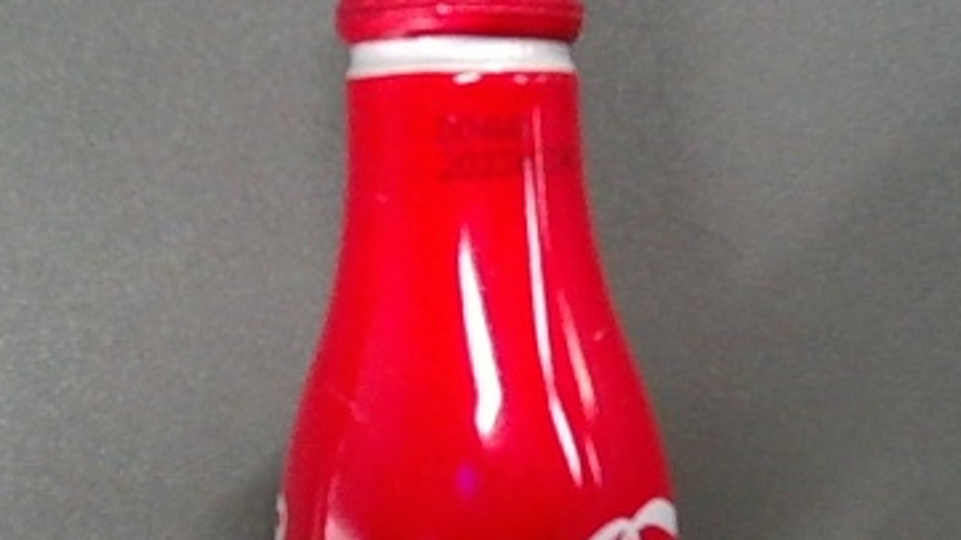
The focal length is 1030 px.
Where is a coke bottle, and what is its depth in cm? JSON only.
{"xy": [475, 533], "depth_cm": 10.9}
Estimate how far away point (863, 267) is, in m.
0.155
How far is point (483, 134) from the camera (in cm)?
11.3
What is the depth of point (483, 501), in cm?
10.9
